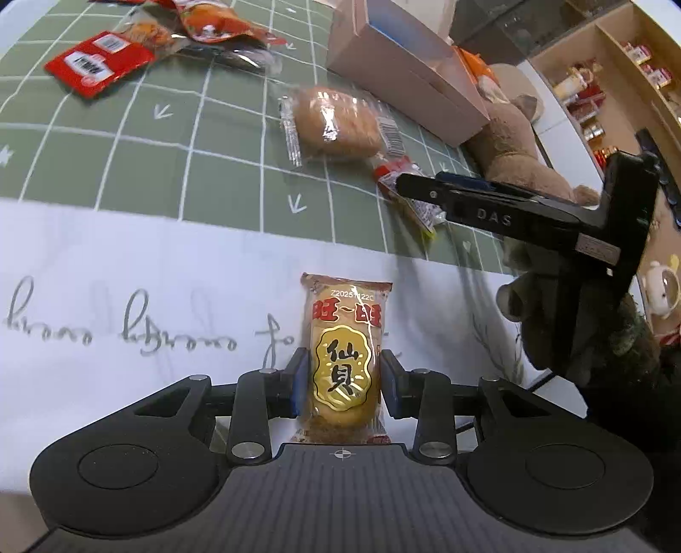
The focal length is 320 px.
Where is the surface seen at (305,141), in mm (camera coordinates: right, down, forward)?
(-26, -100, 214)

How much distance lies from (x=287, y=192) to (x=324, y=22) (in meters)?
0.30

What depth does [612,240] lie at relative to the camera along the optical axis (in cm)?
13.8

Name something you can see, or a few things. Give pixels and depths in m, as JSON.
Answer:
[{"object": "yellow rice cracker packet", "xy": [346, 356], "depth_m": 0.131}]

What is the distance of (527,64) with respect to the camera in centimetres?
108.1

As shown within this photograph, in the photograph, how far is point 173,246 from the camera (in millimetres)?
145

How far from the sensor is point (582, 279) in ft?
0.54

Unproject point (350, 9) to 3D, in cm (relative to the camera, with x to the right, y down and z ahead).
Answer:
(1.1, -32.6, 27.8)

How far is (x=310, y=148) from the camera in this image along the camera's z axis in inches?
8.60

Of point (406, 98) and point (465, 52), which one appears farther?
point (465, 52)

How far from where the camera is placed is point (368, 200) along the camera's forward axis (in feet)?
0.79

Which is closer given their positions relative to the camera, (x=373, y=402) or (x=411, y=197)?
(x=373, y=402)

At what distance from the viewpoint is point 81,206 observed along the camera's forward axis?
11.8 cm

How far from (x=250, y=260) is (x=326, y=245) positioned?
0.05 metres

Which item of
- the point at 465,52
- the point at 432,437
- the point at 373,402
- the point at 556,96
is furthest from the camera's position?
the point at 556,96

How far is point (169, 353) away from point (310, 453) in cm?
10.0

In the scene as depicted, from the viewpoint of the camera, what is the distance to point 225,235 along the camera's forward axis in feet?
0.54

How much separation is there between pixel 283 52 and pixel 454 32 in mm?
1942
